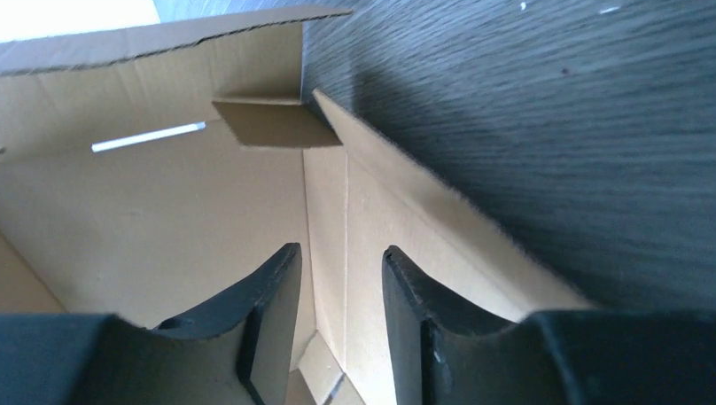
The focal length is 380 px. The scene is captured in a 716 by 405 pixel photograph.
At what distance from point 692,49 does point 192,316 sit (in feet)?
0.362

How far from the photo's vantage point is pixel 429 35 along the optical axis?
0.130 meters

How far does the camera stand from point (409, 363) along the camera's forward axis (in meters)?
0.081

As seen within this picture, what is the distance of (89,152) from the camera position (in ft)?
0.655

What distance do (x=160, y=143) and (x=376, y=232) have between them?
132 mm

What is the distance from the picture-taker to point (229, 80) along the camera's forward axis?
20.2cm

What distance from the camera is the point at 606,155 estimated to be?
3.72 inches

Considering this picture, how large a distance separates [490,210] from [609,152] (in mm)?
46

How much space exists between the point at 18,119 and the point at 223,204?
4.59 inches

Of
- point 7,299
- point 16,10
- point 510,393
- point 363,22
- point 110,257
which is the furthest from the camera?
point 16,10

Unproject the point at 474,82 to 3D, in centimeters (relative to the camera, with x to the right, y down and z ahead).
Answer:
(3.7, -3.8, 12.1)

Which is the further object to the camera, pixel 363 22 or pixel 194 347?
pixel 363 22

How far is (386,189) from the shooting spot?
18.6 centimetres

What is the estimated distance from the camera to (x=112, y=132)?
19.5cm

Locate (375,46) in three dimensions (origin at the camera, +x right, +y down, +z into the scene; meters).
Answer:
(0.007, -0.064, 0.158)

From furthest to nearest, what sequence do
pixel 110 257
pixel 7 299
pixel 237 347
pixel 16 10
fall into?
pixel 16 10, pixel 110 257, pixel 7 299, pixel 237 347

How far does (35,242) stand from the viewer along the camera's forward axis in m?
0.213

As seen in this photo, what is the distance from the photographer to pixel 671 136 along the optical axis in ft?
0.269

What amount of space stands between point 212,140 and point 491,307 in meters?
0.179

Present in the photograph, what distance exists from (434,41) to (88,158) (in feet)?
0.617

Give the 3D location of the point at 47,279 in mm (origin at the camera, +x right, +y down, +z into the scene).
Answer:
(-192, 48, 229)

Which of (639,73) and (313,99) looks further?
(313,99)
